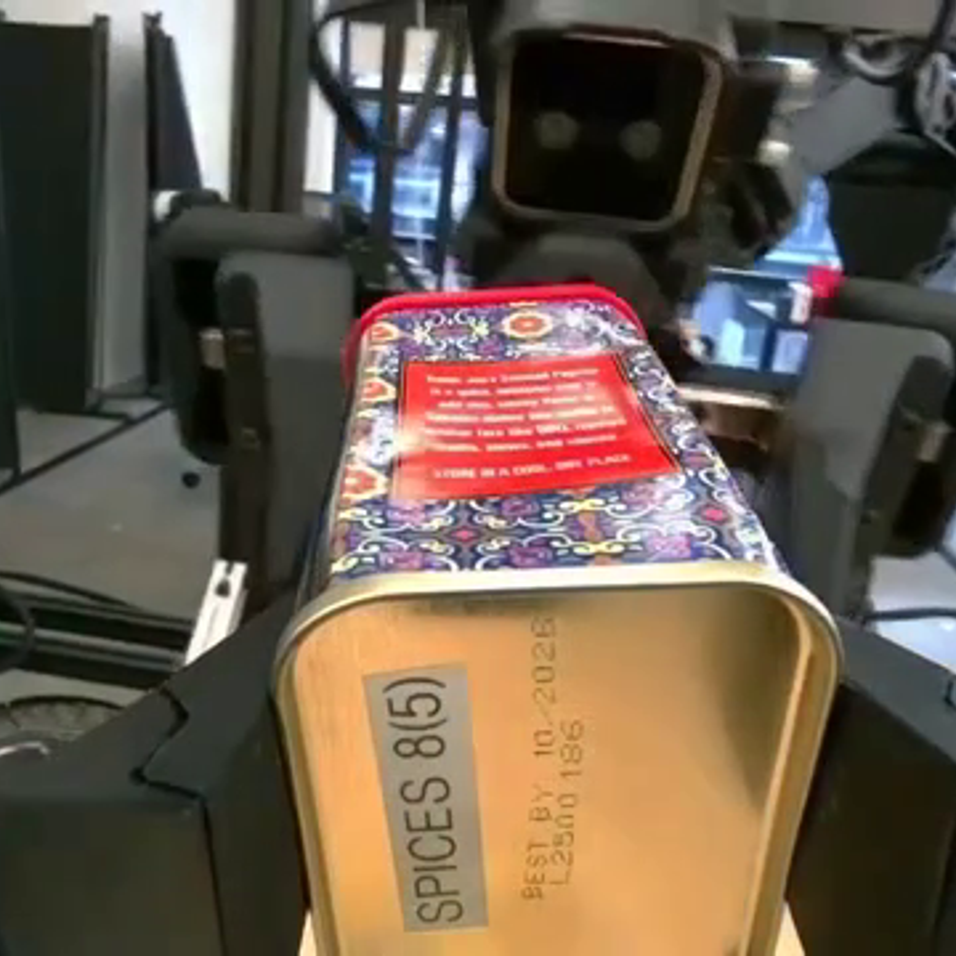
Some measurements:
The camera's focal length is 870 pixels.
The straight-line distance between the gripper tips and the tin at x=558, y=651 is 3 centimeters.
